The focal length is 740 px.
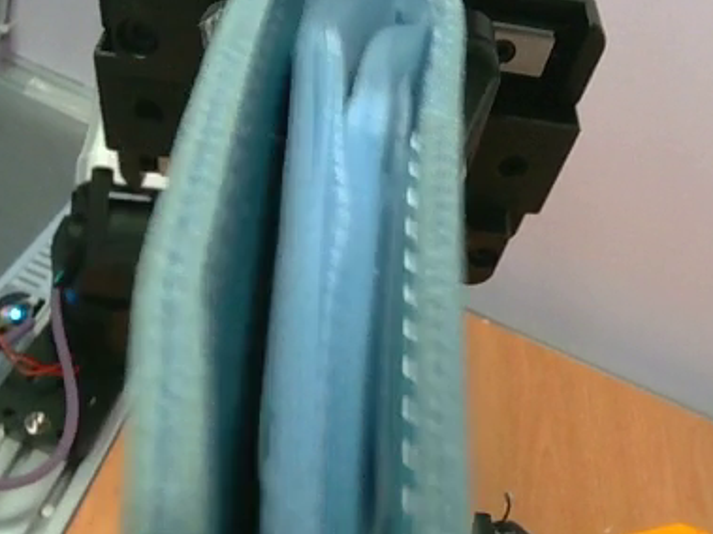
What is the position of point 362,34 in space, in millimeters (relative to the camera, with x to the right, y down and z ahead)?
(0, -20, 64)

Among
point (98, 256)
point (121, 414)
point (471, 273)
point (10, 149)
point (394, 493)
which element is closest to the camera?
point (394, 493)

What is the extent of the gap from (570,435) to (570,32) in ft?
1.93

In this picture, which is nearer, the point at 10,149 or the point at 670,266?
the point at 10,149

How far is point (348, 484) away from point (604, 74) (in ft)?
2.25

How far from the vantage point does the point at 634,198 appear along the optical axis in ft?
2.42

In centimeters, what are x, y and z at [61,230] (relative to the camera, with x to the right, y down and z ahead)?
(-17.7, -2.2, 43.8)

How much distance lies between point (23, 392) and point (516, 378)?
441 mm

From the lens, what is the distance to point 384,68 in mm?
62

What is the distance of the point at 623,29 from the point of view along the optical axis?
647 millimetres

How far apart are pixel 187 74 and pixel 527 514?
52.9 centimetres

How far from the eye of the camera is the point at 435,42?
0.205 feet

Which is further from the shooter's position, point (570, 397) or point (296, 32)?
point (570, 397)

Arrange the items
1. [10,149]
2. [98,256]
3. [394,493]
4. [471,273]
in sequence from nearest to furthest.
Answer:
[394,493]
[471,273]
[98,256]
[10,149]

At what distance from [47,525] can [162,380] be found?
44.0 centimetres

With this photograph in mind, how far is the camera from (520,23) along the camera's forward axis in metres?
0.15

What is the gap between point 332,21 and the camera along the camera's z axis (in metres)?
0.06

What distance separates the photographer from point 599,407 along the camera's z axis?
0.73 m

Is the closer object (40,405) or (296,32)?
(296,32)

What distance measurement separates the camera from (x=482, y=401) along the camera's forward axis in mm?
665

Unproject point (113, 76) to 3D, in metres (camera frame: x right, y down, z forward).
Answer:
(-0.048, -0.038, 0.146)

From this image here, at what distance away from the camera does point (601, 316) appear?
2.703ft
